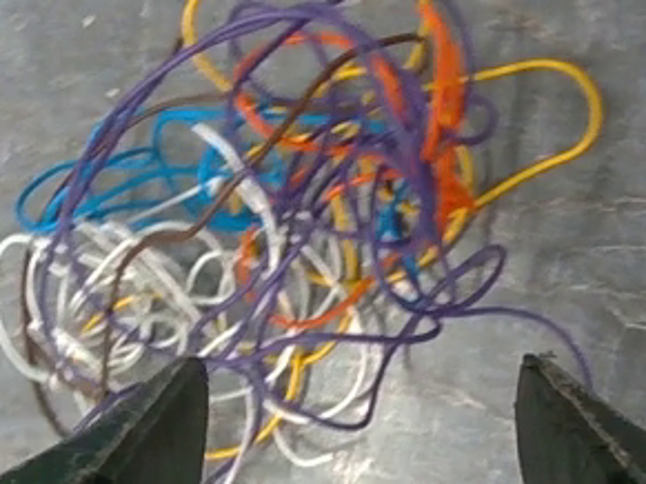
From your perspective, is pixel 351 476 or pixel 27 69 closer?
pixel 351 476

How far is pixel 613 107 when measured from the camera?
0.22 m

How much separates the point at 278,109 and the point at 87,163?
2.37 inches

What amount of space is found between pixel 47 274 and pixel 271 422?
0.304 ft

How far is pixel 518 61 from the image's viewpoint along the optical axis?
0.23m

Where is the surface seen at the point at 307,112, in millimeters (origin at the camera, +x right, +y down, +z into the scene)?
(-4, -36, 242)

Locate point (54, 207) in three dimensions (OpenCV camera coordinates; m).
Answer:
(-0.085, -0.011, 0.280)

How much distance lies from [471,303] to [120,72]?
137mm

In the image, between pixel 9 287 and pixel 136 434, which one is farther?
pixel 9 287

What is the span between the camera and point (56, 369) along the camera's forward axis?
29.5 cm

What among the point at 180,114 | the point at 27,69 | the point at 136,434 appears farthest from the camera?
the point at 27,69

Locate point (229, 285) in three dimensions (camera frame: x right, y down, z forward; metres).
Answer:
(-0.028, 0.013, 0.266)

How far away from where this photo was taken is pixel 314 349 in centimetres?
25.4

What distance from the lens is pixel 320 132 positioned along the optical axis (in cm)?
23.5

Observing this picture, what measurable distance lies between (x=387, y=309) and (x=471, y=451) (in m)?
0.05

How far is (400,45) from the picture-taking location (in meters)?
0.24

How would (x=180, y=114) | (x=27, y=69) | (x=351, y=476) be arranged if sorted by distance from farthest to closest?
1. (x=27, y=69)
2. (x=180, y=114)
3. (x=351, y=476)

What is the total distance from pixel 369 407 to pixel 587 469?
0.15 metres

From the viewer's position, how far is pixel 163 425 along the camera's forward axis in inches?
4.60

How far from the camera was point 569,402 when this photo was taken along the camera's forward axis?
0.12 metres

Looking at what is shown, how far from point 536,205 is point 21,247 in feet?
0.58

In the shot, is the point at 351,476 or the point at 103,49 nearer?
the point at 351,476

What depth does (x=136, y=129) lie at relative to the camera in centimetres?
28.2
